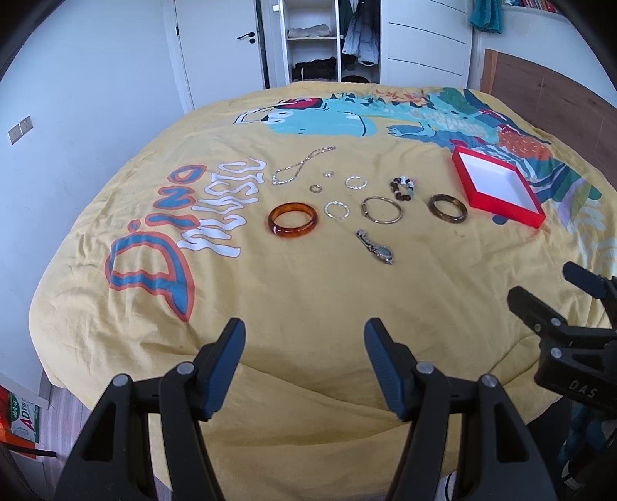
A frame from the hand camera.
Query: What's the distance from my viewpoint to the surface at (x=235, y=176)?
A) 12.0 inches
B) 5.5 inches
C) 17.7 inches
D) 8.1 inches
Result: C) 17.7 inches
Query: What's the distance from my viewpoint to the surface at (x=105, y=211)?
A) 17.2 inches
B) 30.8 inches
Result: A) 17.2 inches
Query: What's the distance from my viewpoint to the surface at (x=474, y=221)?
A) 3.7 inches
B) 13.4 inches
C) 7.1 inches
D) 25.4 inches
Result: B) 13.4 inches
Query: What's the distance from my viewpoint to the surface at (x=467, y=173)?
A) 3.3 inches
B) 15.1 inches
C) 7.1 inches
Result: B) 15.1 inches
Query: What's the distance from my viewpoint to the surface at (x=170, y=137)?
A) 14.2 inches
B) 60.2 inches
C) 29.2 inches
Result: C) 29.2 inches
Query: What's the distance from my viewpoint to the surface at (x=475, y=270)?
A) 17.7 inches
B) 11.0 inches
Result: B) 11.0 inches
